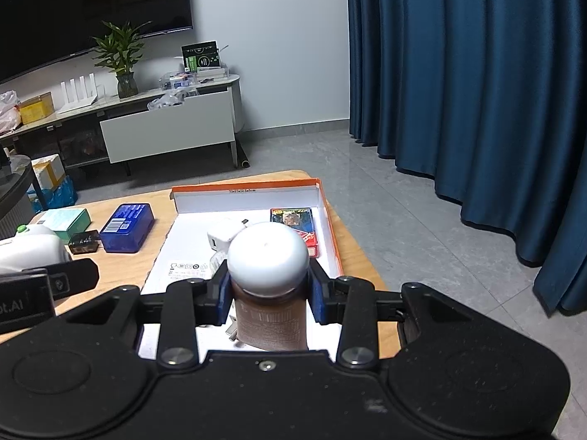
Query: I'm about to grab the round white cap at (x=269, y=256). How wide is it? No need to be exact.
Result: I'd say 0.03 m.
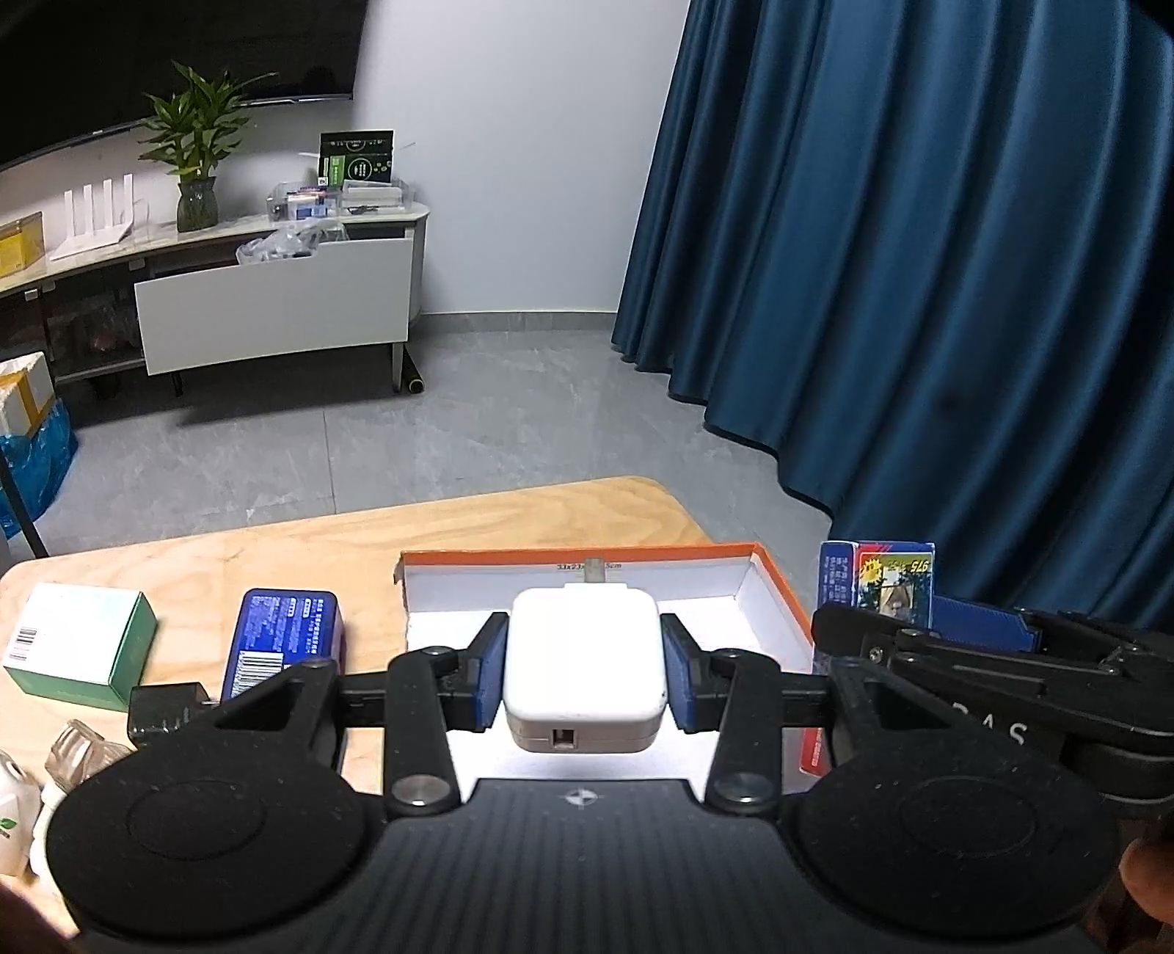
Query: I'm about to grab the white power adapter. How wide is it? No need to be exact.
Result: I'd say 0.04 m.
